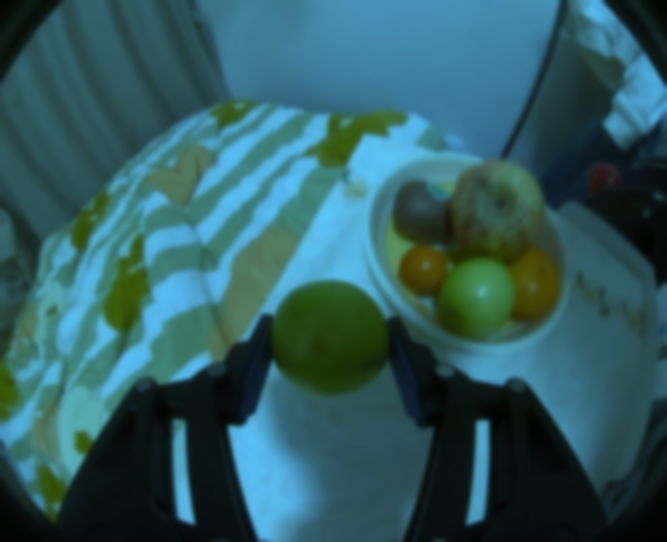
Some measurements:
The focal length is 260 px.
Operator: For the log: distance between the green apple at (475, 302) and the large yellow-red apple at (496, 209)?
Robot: 60 millimetres
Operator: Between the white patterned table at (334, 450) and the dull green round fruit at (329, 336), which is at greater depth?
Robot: the white patterned table
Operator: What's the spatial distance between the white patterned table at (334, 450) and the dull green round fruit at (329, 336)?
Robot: 118 millimetres
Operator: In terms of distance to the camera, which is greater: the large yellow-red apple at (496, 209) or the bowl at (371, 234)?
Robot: the bowl
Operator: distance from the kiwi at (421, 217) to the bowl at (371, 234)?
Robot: 41 millimetres
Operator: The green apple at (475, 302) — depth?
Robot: 132 millimetres
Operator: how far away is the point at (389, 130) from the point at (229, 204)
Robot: 381 millimetres
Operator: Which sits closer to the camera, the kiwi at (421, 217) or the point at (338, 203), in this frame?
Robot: the kiwi at (421, 217)
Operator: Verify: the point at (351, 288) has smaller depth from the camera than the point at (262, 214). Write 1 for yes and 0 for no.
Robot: 1
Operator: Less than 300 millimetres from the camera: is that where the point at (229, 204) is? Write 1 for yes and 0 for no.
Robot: 0
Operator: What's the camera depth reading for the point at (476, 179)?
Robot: 144 millimetres
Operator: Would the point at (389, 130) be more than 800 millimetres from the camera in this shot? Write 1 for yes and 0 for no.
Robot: 0
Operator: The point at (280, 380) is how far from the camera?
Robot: 171 millimetres
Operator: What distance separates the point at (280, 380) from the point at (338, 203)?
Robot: 180 millimetres
